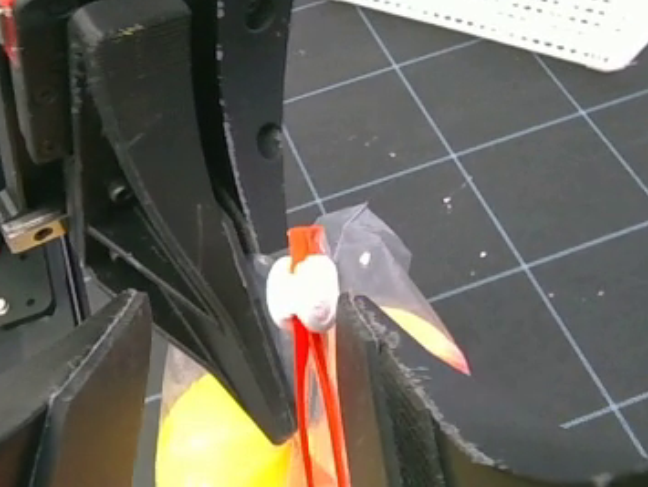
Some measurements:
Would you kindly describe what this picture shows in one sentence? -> A black robotic gripper is seen close up over a dark mat with a light grid, next to a clear plastic bag with something yellow in it, a red strip or cord and a small white lump, with part of a white perforated object in the top right corner.
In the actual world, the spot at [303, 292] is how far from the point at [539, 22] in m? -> 0.51
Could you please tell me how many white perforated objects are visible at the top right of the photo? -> There is one white perforated object at the top right.
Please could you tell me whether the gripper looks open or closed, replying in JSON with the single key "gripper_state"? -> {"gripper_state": "open"}
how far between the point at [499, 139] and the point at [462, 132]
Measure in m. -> 0.03
